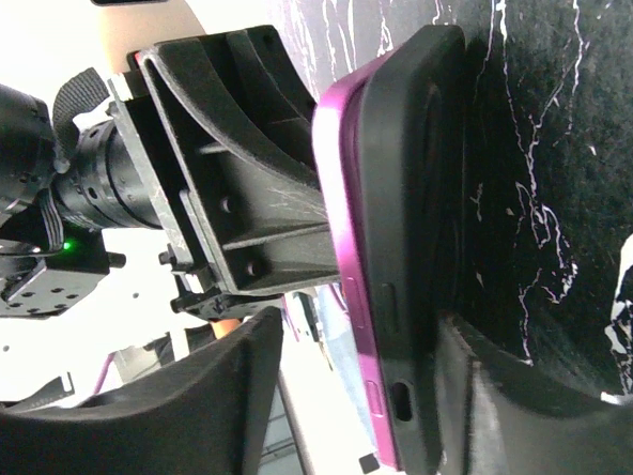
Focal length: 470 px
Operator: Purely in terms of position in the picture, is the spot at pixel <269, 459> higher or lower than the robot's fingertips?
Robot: lower
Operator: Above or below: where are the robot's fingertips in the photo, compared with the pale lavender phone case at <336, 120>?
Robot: below
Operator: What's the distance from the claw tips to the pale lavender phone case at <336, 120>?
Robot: 6.9 cm
